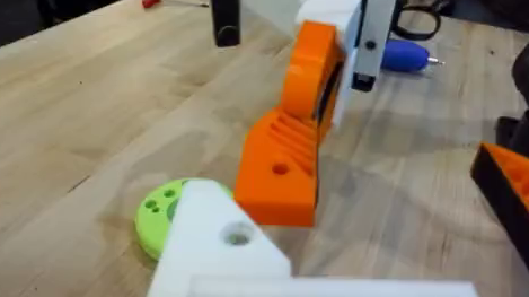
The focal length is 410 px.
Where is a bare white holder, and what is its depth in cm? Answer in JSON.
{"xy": [215, 254], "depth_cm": 10.3}
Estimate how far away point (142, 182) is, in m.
0.41
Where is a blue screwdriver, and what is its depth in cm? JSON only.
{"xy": [405, 55], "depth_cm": 62.2}
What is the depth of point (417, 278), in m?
0.34
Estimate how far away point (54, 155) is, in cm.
42.9
